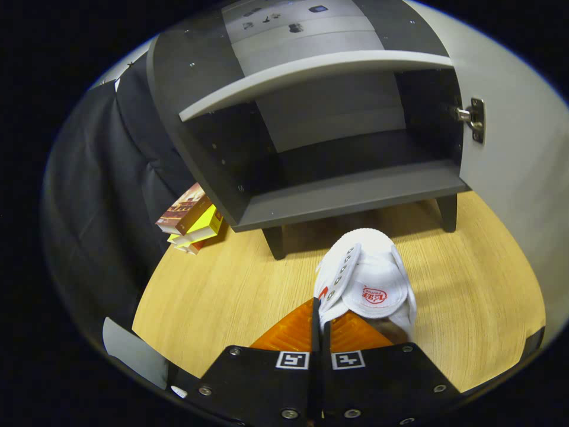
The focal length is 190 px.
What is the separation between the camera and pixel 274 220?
255mm

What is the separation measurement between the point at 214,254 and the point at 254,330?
23.8 cm

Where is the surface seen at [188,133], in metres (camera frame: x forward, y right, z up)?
(0.193, -0.119, 0.108)

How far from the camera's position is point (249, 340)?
0.764 feet

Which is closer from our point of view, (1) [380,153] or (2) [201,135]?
(2) [201,135]

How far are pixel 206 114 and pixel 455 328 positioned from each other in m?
0.463

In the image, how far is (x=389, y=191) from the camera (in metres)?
0.210

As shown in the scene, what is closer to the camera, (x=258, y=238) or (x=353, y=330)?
(x=353, y=330)

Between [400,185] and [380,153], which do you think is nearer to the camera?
[400,185]

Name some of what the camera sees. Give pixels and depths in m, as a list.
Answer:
- cabinet (316, 148): 0.407 m
- wooden floor (470, 308): 0.133 m

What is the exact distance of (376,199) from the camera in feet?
0.687

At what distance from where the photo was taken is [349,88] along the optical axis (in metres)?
0.332

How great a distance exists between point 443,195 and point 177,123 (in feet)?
1.095

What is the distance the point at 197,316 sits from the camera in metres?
0.304

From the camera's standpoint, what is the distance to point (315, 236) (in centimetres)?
35.3

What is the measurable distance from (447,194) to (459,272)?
13.7 centimetres

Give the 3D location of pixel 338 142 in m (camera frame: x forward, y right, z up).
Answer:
(0.400, 0.114, 0.185)

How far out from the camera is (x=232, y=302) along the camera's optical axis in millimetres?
306
